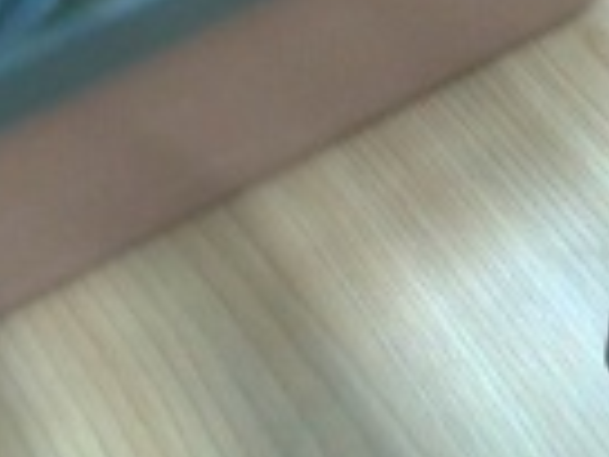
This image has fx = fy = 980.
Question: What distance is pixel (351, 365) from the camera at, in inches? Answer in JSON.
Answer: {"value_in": 8.7}

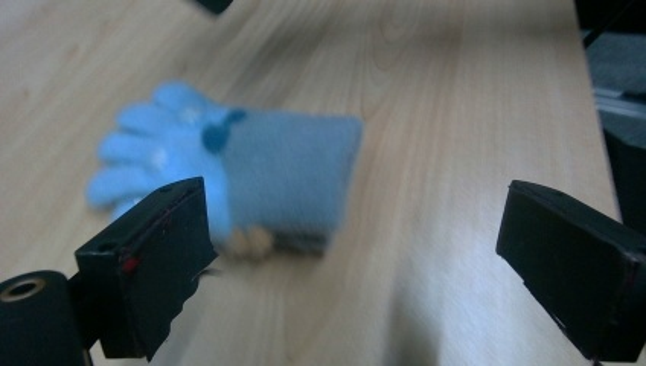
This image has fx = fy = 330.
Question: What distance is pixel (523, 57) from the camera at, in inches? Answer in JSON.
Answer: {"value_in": 8.6}

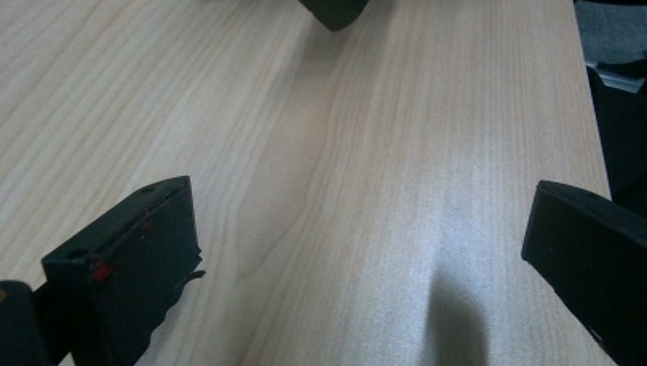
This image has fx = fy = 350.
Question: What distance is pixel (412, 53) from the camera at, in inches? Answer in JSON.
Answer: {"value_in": 6.8}

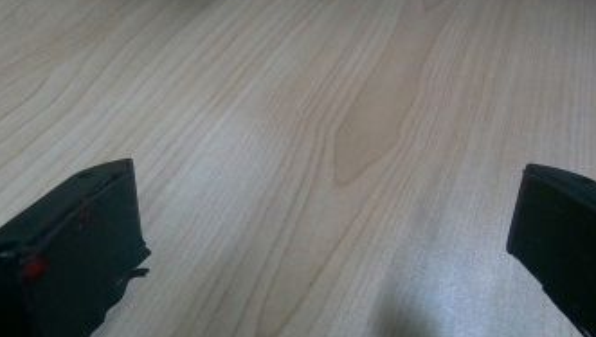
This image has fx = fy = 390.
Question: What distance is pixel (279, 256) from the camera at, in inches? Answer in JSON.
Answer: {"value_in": 4.8}

